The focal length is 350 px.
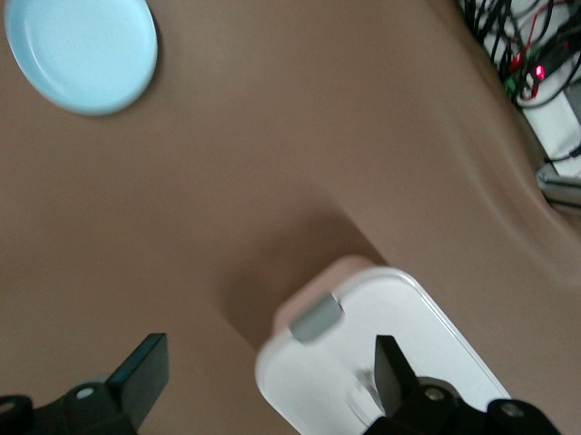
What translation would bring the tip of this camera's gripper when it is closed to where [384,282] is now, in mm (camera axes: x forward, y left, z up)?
(238, -115, -8)

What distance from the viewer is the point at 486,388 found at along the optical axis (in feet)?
1.47

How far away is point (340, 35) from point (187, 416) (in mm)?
660

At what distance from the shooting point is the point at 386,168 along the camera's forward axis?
1.763 ft

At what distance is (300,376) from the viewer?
16.72 inches

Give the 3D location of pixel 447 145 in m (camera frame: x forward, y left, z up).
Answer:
(0.536, -0.235, 0.117)

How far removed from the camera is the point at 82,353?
56.5cm

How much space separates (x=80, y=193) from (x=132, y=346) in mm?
257

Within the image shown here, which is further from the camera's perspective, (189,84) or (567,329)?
(567,329)

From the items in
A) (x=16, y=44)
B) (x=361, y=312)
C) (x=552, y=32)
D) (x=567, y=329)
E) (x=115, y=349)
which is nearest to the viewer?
(x=361, y=312)

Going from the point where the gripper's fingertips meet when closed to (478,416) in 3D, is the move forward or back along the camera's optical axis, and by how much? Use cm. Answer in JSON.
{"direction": "back", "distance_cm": 6.2}

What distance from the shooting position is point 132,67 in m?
0.47

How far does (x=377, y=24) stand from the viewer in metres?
0.49

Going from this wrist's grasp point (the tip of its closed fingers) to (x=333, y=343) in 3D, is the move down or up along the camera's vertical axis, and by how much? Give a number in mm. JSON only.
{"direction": "down", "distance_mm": 83}

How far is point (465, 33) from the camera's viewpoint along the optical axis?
1.649 ft

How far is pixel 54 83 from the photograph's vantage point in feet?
1.55

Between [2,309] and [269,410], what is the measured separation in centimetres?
45.9

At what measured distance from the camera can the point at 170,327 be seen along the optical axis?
1.861ft

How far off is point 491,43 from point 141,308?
66.4cm

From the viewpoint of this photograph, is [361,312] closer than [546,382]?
Yes

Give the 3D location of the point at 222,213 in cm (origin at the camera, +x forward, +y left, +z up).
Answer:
(53.4, 10.7, 1.2)

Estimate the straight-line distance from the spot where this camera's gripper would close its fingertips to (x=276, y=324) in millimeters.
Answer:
378

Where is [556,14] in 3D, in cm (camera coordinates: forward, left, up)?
(48.7, -36.5, 28.7)

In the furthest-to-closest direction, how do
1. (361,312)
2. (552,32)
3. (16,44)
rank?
1. (552,32)
2. (16,44)
3. (361,312)

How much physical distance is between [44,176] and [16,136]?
0.207ft

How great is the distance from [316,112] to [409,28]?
0.18m

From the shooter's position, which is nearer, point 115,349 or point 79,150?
point 79,150
